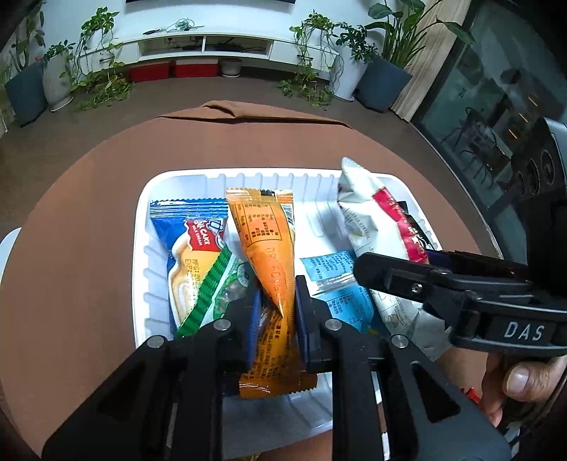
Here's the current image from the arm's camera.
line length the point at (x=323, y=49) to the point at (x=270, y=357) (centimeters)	177.4
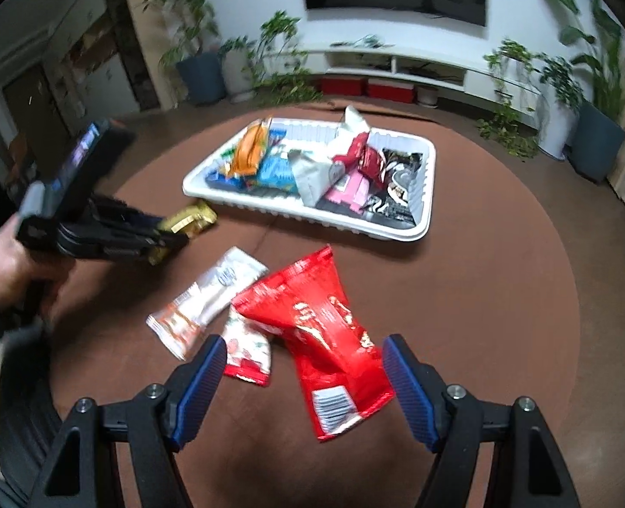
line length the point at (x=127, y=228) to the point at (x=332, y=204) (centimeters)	18.0
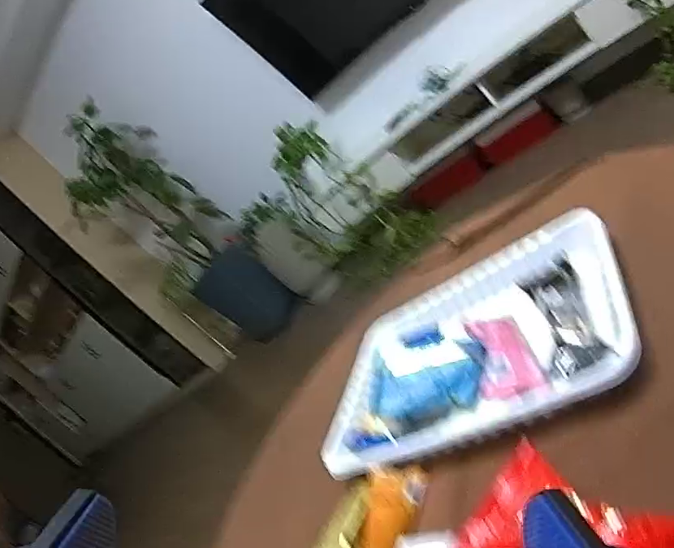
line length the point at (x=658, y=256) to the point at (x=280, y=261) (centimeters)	209.9
